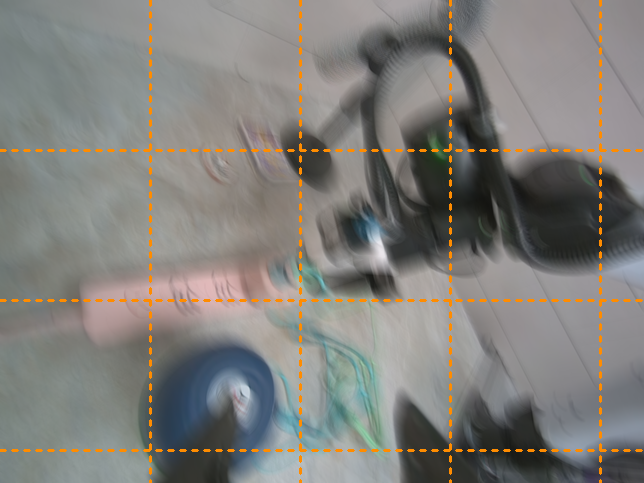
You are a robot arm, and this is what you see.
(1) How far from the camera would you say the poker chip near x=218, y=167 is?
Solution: The poker chip near x=218, y=167 is at a depth of 0.376 metres.
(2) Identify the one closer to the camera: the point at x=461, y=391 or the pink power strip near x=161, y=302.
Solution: Of the point at x=461, y=391 and the pink power strip near x=161, y=302, the lower depth value goes to the pink power strip near x=161, y=302.
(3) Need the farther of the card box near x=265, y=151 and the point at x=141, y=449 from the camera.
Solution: Between the card box near x=265, y=151 and the point at x=141, y=449, the one lying at greater depth is the card box near x=265, y=151.
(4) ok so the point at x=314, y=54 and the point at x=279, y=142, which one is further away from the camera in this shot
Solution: Of the point at x=314, y=54 and the point at x=279, y=142, the one farther from the camera is the point at x=314, y=54.
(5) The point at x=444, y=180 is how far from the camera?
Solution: Measured from the camera, the point at x=444, y=180 is 0.250 metres away.
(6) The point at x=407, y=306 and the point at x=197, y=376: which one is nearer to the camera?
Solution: Between the point at x=407, y=306 and the point at x=197, y=376, the one more in the foreground is the point at x=197, y=376.
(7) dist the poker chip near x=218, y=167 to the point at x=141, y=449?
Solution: The distance of the poker chip near x=218, y=167 from the point at x=141, y=449 is about 0.304 metres.
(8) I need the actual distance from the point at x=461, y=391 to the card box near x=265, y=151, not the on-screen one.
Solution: The 3D distance between the point at x=461, y=391 and the card box near x=265, y=151 comes to 0.581 metres.
